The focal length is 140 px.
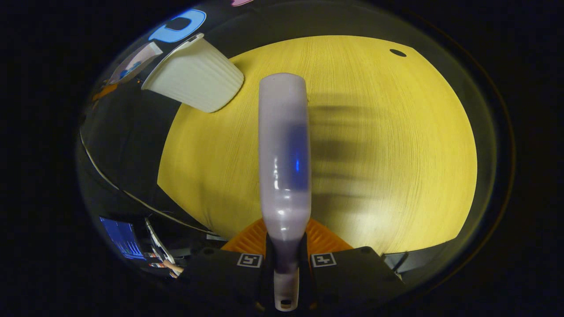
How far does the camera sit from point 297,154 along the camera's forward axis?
9.0cm

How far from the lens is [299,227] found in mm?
91

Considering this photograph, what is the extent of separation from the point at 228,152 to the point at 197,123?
190 mm

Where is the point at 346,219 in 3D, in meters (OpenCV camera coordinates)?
(0.092, 0.094, 0.175)

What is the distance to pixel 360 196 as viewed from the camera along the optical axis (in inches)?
6.78

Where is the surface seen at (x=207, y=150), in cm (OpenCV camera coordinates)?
(-18.1, -3.1, 30.4)

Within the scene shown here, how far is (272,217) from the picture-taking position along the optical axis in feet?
0.296

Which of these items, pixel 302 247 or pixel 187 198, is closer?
pixel 302 247

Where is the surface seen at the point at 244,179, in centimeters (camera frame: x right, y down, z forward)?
(-7.0, 3.6, 25.0)

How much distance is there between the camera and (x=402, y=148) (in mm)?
154

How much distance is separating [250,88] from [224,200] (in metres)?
0.293

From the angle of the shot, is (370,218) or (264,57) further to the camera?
(264,57)

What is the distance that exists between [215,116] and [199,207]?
26.7cm

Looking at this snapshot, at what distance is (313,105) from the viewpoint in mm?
216

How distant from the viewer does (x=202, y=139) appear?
321mm

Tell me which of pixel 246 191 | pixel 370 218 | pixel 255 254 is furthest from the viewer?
pixel 246 191

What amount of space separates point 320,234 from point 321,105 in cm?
21.0

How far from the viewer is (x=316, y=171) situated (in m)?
0.202

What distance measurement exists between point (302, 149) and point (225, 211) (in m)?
0.247

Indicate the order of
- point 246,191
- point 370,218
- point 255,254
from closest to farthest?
point 255,254
point 370,218
point 246,191

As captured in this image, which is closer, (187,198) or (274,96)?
(274,96)

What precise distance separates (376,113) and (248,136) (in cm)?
23.3

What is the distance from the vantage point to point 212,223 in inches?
10.72
